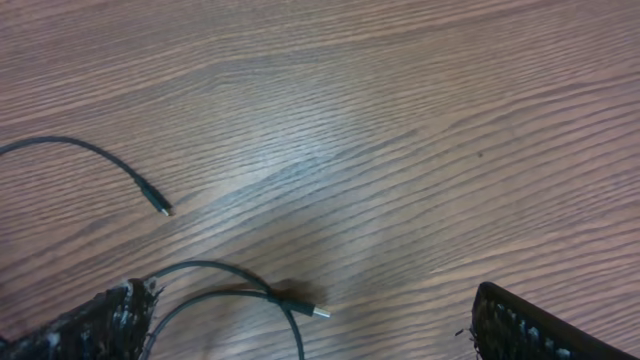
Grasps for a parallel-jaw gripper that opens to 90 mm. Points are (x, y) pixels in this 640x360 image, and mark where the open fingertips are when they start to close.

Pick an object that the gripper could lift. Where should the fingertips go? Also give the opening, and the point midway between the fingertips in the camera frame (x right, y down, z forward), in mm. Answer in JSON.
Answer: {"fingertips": [[296, 327], [301, 283]], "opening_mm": 33, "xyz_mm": [-14, 99, 254]}

